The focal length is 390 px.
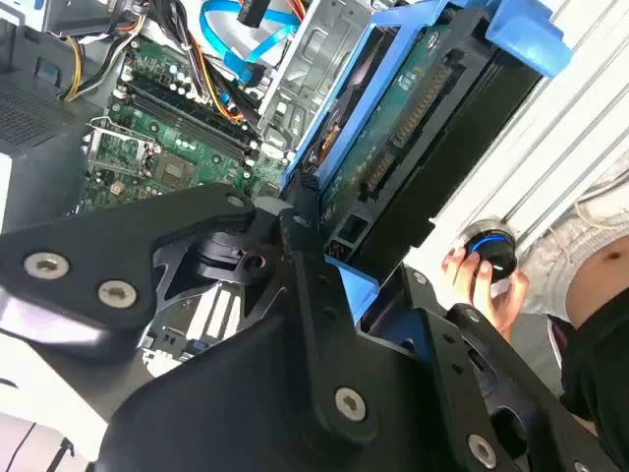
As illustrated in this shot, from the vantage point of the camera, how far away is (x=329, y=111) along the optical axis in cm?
18.7

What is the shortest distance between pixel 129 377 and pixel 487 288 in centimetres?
48.6

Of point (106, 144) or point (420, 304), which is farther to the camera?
point (106, 144)

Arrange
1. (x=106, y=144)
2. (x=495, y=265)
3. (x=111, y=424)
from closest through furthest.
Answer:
(x=111, y=424)
(x=106, y=144)
(x=495, y=265)

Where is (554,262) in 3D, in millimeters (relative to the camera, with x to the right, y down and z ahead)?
(419, 48, 669)

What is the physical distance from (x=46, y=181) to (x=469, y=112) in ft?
1.35

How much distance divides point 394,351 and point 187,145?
405 mm

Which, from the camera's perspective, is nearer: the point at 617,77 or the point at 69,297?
the point at 69,297

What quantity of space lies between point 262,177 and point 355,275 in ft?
1.17

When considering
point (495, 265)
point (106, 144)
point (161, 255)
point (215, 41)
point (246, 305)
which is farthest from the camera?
point (495, 265)

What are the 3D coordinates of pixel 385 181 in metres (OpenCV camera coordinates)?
(0.021, -0.015, 0.114)

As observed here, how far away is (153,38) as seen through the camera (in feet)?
1.29

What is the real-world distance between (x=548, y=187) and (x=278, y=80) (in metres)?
0.38

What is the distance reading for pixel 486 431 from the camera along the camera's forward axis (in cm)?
7.1

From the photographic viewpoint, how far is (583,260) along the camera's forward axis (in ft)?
2.18

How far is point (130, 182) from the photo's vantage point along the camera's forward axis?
0.47 metres

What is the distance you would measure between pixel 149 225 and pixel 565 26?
1.541 feet

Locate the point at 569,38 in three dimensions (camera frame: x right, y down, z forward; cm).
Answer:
(26.4, -20.0, 39.5)

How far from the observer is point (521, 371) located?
0.326 ft

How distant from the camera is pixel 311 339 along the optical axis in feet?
0.23

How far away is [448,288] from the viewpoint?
50.4 cm

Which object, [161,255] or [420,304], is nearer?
[161,255]

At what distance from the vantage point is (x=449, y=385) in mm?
76
